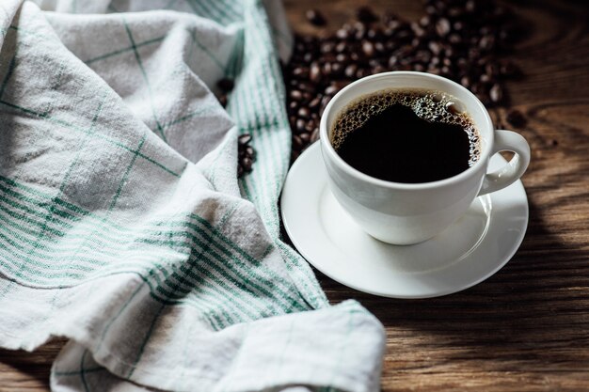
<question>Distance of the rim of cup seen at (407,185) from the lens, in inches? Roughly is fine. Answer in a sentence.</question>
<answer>The rim of cup seen at (407,185) sits 22 in from the camera.</answer>
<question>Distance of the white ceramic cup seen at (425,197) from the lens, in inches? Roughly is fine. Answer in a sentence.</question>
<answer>The white ceramic cup seen at (425,197) sits 22 in from the camera.</answer>
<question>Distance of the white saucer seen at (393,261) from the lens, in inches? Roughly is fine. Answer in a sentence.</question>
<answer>The white saucer seen at (393,261) sits 23 in from the camera.</answer>
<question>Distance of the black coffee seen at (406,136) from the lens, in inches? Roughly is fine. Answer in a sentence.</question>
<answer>The black coffee seen at (406,136) sits 24 in from the camera.</answer>
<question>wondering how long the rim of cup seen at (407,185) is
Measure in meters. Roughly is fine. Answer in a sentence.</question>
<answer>Measured end to end, the rim of cup seen at (407,185) is approximately 0.10 m.</answer>
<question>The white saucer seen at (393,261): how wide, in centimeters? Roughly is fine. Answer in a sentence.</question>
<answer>The breadth of the white saucer seen at (393,261) is about 13 cm.</answer>
